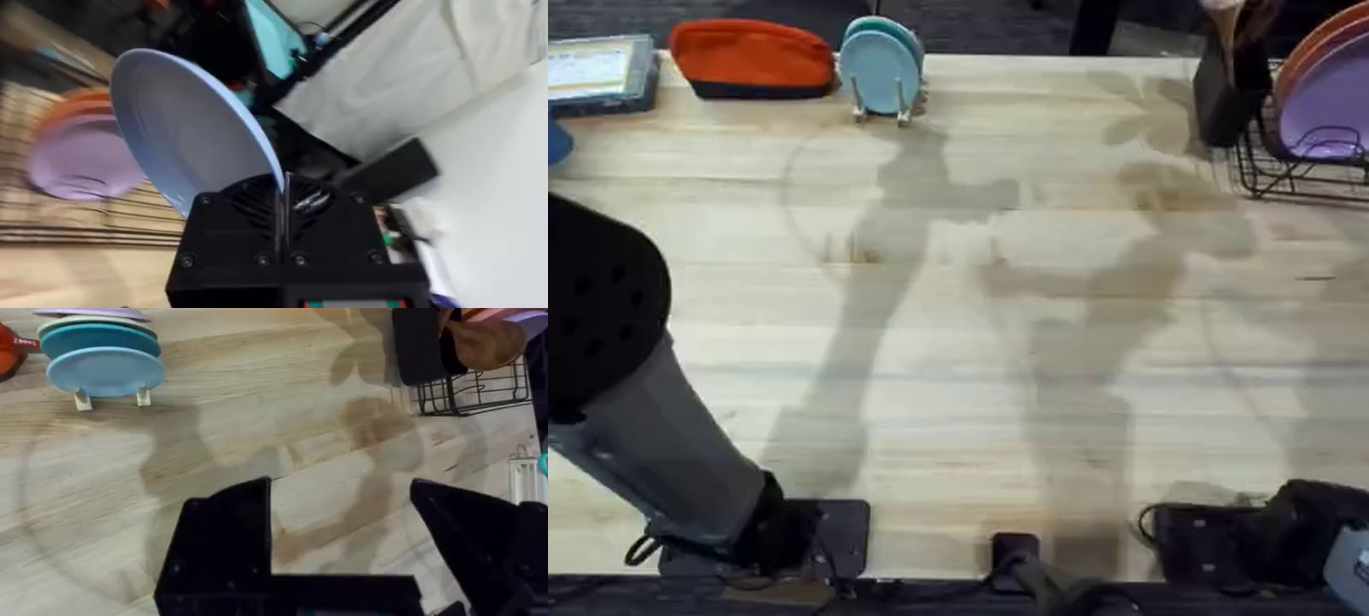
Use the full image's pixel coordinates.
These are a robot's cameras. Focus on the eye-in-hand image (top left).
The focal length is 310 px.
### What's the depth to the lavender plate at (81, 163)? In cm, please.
About 49.1 cm.

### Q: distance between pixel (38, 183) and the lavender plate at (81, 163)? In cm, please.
About 6.2 cm.

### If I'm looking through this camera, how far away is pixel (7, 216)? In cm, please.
About 43.4 cm.

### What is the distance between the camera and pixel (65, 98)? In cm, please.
About 44.5 cm.

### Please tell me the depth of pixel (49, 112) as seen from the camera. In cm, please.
About 43.8 cm.

